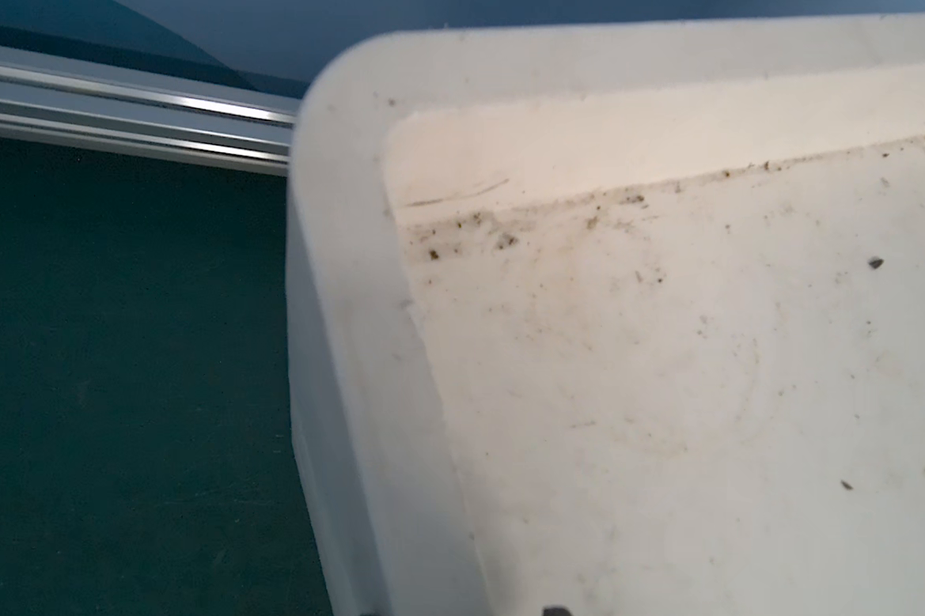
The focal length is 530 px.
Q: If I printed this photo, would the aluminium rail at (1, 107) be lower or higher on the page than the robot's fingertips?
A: Higher.
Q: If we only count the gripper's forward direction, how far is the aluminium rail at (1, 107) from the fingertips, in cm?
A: Approx. 21.1 cm.
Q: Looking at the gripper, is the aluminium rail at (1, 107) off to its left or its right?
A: Left.
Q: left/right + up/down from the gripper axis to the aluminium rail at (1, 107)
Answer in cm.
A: 22.8 cm to the left, then 5.3 cm up.
